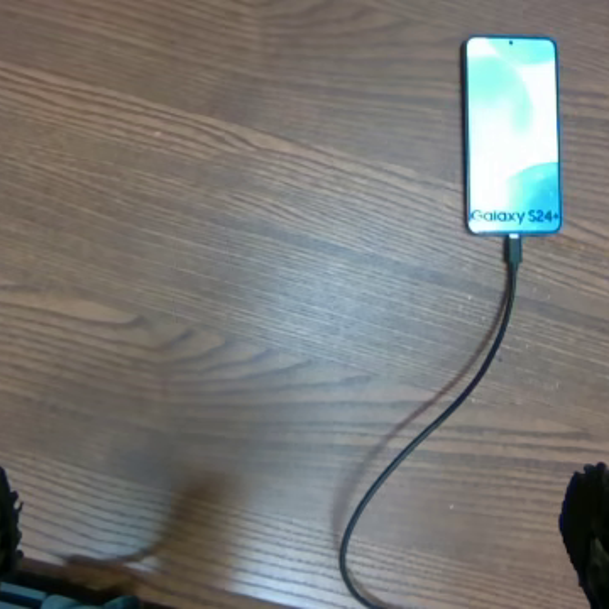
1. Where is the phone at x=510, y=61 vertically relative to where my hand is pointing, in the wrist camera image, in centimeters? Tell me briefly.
A correction of 5.5 cm up.
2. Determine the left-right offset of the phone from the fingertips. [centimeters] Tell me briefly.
Probably 18.0 cm right.
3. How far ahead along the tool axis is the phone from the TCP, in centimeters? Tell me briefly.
Looks like 39.8 cm.
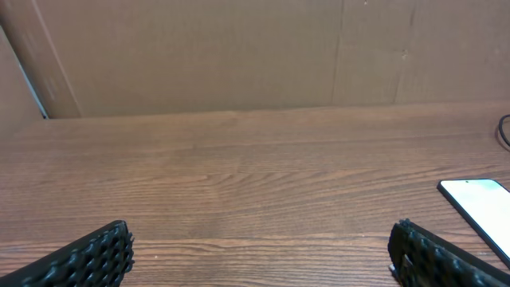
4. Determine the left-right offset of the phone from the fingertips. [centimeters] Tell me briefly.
Probably 28.1 cm right.
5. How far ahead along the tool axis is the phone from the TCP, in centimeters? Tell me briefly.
Looks like 19.0 cm.
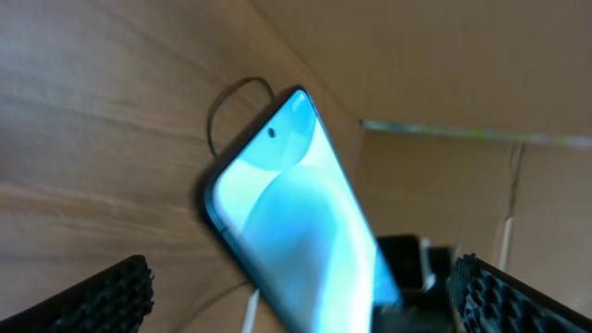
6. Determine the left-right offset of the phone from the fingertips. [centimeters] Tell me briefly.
Probably 0.5 cm left.
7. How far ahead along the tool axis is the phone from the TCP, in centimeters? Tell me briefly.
Looks like 1.5 cm.
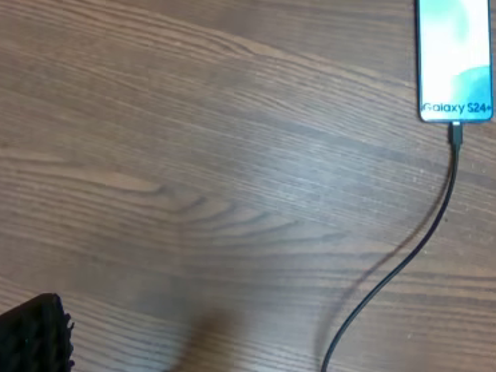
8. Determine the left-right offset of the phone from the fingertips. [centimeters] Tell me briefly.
Probably 17.7 cm right.
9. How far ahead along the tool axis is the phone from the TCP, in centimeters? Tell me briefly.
Looks like 39.0 cm.
